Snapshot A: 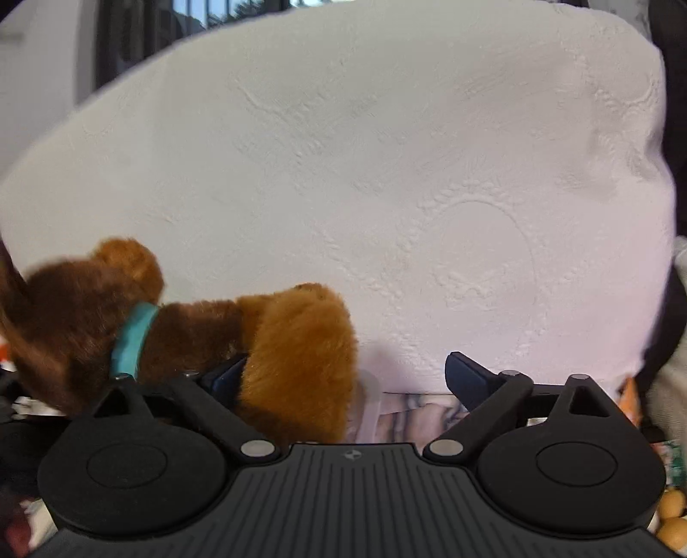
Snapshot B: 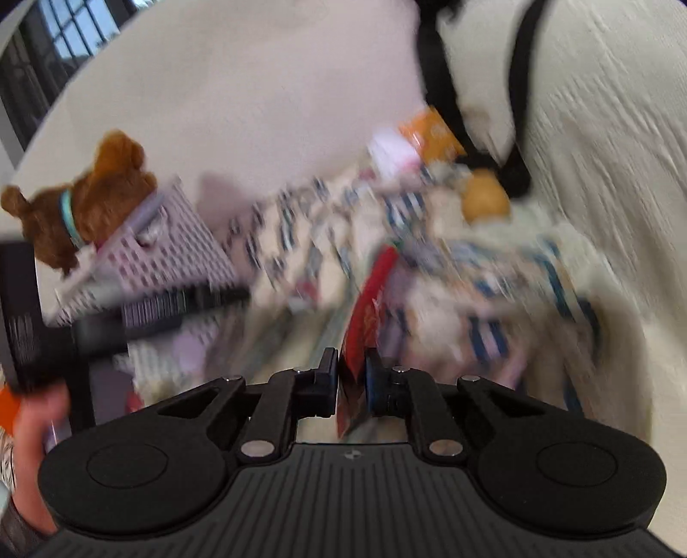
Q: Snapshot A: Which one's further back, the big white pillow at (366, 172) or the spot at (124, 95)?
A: The spot at (124, 95)
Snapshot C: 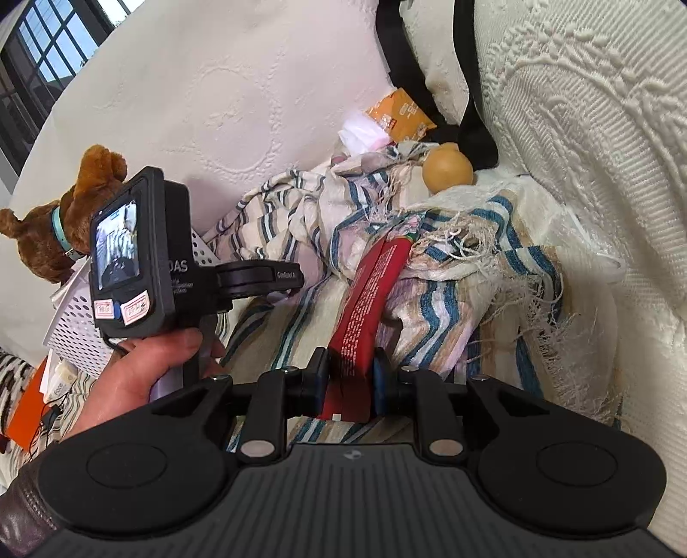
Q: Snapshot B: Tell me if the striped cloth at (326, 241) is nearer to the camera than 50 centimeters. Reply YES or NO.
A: YES
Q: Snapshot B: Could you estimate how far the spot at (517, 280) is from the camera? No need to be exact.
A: Approximately 15 centimeters
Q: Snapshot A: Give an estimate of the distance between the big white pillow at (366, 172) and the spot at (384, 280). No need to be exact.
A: Approximately 11 centimeters
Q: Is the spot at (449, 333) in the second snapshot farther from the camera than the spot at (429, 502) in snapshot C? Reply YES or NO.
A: YES
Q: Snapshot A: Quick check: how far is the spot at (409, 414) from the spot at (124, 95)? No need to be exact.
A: Approximately 61 centimeters
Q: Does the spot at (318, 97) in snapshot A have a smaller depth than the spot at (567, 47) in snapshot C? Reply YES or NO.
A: NO
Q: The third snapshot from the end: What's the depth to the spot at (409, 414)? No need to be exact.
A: Approximately 34 centimeters
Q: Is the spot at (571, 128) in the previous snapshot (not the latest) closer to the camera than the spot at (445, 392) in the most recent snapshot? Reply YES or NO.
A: NO
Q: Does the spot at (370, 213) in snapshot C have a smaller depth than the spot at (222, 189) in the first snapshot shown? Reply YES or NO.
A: YES
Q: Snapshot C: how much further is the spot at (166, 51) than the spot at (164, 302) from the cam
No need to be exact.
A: Approximately 21 centimeters
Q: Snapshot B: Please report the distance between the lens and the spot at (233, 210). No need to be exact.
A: Approximately 49 centimeters
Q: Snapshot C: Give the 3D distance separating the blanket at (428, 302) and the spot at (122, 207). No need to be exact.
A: Approximately 18 centimeters
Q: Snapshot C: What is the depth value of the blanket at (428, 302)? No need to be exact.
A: Approximately 15 centimeters
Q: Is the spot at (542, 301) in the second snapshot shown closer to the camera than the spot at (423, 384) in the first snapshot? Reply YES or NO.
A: YES
